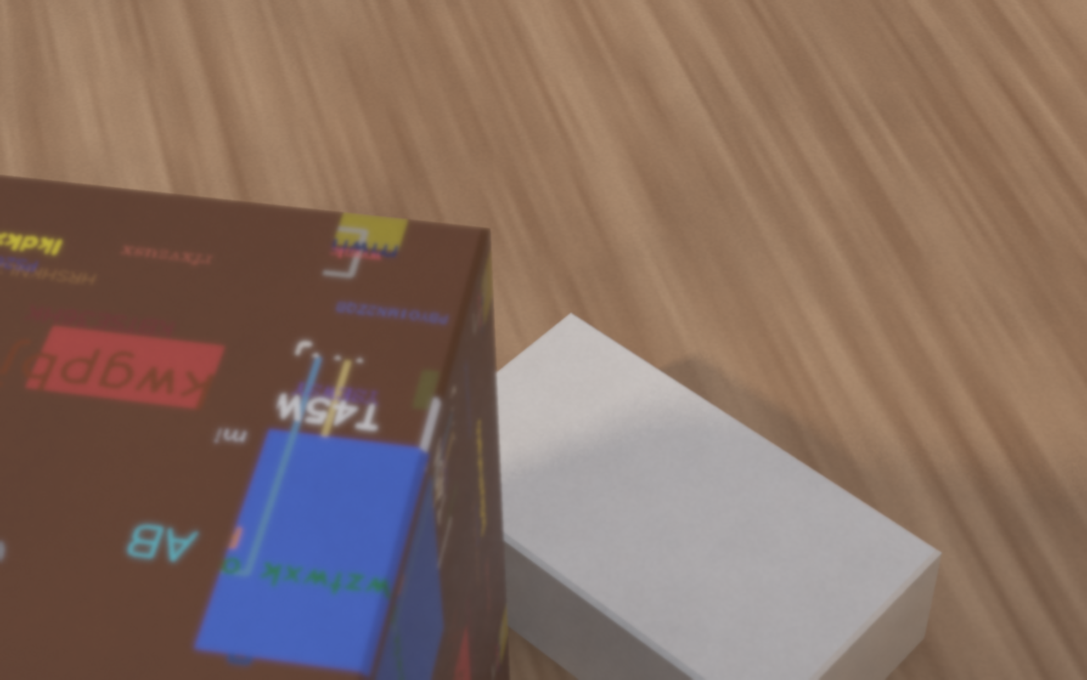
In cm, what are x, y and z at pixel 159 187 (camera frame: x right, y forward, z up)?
(-7.8, 42.1, 3.1)

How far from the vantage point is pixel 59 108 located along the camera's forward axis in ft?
1.437

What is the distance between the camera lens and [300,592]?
0.200 meters

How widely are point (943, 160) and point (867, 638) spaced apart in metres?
0.137

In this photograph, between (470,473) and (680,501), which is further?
(680,501)

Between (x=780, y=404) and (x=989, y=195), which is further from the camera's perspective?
(x=989, y=195)

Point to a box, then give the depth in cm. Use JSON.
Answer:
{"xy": [686, 534], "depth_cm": 32.8}

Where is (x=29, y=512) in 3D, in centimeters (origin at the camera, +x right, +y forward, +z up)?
(-5.1, 20.8, -1.7)

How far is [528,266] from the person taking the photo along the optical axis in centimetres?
40.4

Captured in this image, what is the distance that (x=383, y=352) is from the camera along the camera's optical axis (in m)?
0.222

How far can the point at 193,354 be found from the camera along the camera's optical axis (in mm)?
222

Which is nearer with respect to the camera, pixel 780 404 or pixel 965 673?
pixel 965 673

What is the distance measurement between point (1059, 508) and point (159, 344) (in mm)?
193

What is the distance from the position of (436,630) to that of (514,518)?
0.099 metres

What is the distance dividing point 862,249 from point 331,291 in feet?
0.648

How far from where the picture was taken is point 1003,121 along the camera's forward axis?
43.1cm

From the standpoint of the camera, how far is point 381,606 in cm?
20.0

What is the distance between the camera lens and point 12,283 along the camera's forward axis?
230 millimetres
